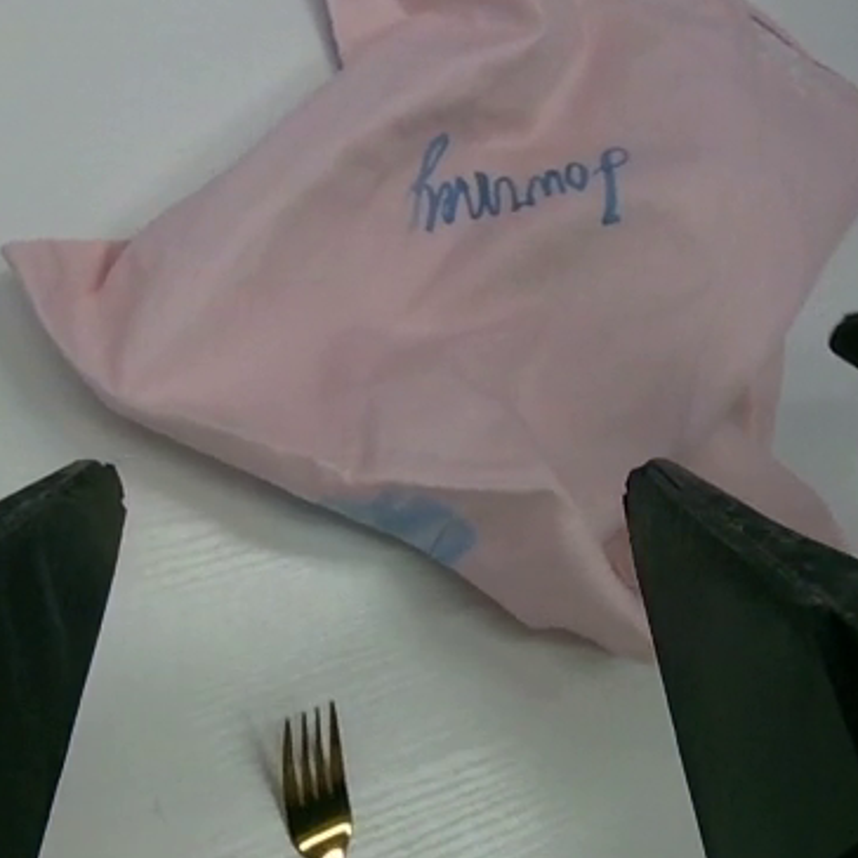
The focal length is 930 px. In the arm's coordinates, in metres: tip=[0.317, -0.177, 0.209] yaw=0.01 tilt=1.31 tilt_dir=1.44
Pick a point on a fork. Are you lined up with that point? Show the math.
Fork: at (317, 800)
Where the gripper would land, going straight down: (134, 620)
Error right in the image ≈ 0.069 m
Error up in the image ≈ -0.058 m
Image right, in the arm's axes = (cos(yaw), sin(yaw)) = (cos(0.01), sin(0.01)) = (1.000, 0.010)
Image up, in the arm's axes = (-sin(yaw), cos(yaw)) = (-0.010, 1.000)
Move = error right × image right + error up × image up = 0.069 × (1.000, 0.010) + (-0.058) × (-0.010, 1.000) = (0.070, -0.057) m
New position = tip + move = (0.317, -0.177) + (0.070, -0.057) = (0.387, -0.234) m
Distance to move = √(0.070² + (-0.057)²) = 0.090 m
Lined up (within 0.02 m)? 0.090 ≥ 0.02, so no
